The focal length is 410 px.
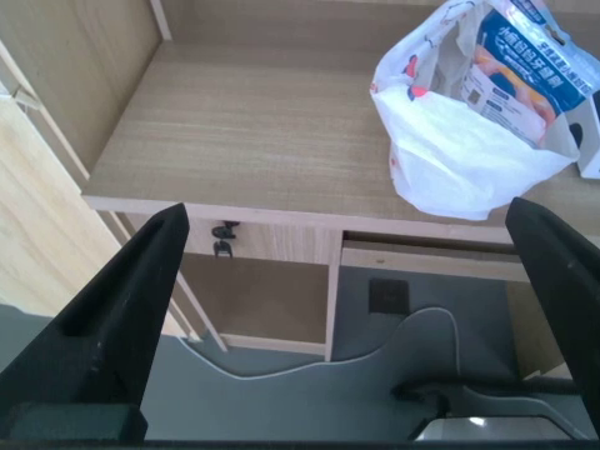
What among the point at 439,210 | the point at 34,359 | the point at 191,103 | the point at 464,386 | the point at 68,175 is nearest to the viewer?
the point at 34,359

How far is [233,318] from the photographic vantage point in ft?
3.35

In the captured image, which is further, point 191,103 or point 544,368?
point 544,368

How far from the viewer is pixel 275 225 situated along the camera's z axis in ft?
1.73

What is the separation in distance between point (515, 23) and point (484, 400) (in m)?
0.91

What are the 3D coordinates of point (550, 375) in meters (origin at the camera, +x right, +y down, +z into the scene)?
(0.578, 0.349, 0.945)

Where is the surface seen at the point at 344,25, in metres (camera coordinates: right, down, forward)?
(0.074, -0.337, 0.709)

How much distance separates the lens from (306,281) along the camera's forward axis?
1076 mm

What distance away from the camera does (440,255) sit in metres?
0.56

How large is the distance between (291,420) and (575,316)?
3.359 feet

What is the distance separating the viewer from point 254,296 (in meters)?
1.05

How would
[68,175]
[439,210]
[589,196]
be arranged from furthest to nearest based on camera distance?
1. [68,175]
2. [589,196]
3. [439,210]

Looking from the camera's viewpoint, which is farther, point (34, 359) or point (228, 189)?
point (228, 189)

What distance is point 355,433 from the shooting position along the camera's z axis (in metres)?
0.99

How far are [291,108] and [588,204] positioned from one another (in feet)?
1.29

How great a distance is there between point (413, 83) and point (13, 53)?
0.44 m

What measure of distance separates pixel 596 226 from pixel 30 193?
731 millimetres

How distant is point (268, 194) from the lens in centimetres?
49.5

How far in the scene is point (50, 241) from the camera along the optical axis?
70.4cm

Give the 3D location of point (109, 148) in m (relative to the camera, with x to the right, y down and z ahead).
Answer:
(-0.249, -0.099, 0.543)

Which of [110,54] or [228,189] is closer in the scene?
[228,189]

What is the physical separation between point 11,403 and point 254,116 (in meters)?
0.54

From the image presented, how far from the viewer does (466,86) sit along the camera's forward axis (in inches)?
19.02
